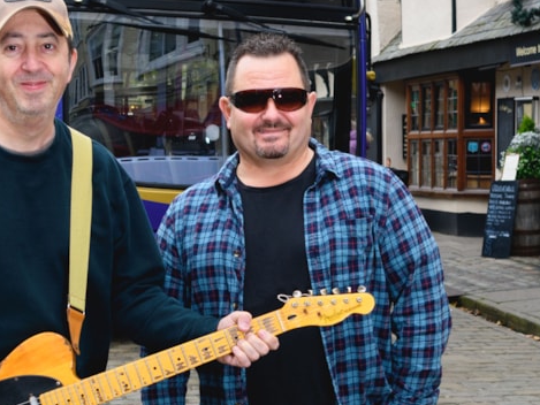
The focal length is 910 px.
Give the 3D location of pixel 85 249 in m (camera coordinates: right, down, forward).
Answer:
(-0.44, 0.11, 2.17)

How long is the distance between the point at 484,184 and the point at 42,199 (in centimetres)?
1283

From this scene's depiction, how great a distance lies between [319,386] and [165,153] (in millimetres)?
4521

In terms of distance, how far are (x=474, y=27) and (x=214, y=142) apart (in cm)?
748

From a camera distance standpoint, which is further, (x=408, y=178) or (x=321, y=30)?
(x=408, y=178)

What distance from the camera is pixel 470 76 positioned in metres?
14.4

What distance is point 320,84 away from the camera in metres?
7.14

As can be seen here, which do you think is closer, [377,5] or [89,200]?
[89,200]

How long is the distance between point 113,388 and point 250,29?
15.8 ft

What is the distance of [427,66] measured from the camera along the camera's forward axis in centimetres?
1440

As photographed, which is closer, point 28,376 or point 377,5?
point 28,376

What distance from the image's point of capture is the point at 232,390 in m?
2.25

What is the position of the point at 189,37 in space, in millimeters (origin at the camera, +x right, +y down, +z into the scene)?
(-578, -1189, 6497)

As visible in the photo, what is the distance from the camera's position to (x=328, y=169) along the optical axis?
2.30 m

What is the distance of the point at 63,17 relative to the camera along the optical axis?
2150 mm

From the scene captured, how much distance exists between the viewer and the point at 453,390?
6.32m

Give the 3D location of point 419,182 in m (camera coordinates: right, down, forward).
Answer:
(2.48, -0.37, 15.83)

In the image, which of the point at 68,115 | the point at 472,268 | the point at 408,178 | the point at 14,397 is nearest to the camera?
the point at 14,397

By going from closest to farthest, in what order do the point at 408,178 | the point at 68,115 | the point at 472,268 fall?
the point at 68,115 → the point at 472,268 → the point at 408,178

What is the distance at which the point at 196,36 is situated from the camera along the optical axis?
6.51 meters

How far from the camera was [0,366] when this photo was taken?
6.90ft

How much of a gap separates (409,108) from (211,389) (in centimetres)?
1455

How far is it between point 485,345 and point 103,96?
3.70 m
